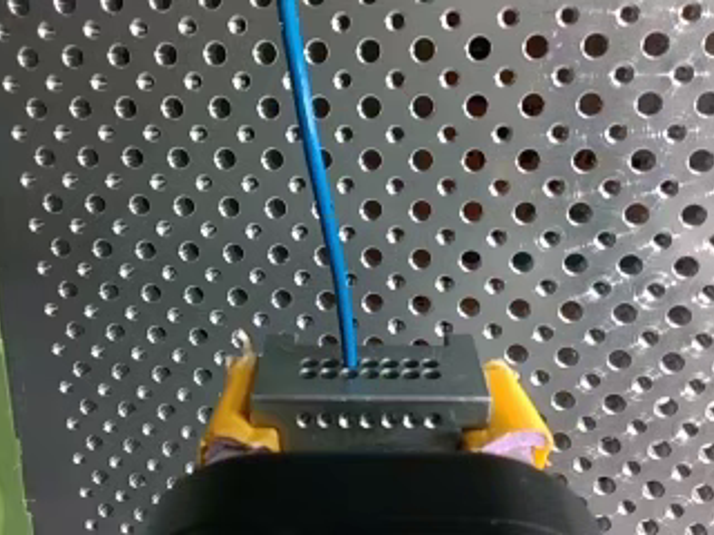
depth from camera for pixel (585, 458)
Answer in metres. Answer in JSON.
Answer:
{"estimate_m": 0.292}
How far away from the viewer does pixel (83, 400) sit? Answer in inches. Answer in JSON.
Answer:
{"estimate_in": 12.8}
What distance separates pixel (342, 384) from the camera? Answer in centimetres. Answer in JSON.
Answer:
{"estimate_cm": 11.3}
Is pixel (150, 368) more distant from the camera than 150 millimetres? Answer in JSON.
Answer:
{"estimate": true}
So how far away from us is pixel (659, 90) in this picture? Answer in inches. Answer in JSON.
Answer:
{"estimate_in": 9.4}
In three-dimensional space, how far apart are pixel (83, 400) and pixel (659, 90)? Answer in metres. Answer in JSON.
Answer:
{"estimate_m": 0.284}
